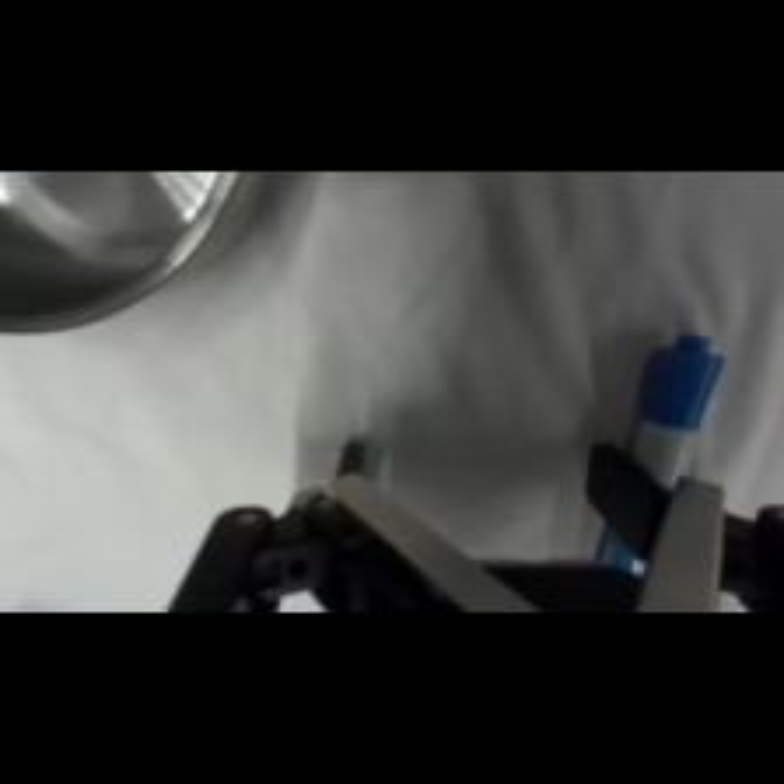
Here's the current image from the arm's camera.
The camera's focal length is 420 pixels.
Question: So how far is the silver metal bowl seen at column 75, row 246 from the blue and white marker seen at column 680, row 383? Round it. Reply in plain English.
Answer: Estimated: 0.20 m.

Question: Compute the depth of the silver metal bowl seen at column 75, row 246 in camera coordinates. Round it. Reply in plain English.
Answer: The depth is 0.14 m.

